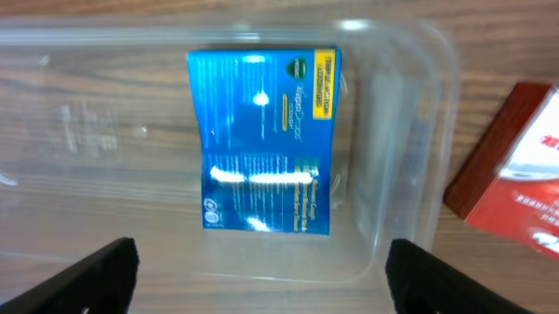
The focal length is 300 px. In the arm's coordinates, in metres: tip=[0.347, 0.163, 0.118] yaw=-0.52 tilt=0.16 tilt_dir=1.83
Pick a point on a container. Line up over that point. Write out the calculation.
Container: at (80, 142)
Spot straight below the gripper: (277, 142)
Gap right in the image ≈ -0.148 m
Gap up in the image ≈ -0.007 m
Image right, in the arm's axes = (cos(yaw), sin(yaw)) = (cos(-0.52), sin(-0.52)) = (0.868, -0.497)
Image up, in the arm's axes = (-sin(yaw), cos(yaw)) = (0.497, 0.868)
Move = gap right · image right + gap up · image up = -0.148 · (0.868, -0.497) + (-0.007) · (0.497, 0.868) = (-0.132, 0.067) m
Target = tip + move = (0.347, 0.163) + (-0.132, 0.067) = (0.215, 0.230) m
Length of the move = √((-0.132)² + 0.067²) = 0.148 m
Lined up already (within 0.02 m)? 0.148 ≥ 0.02, so no
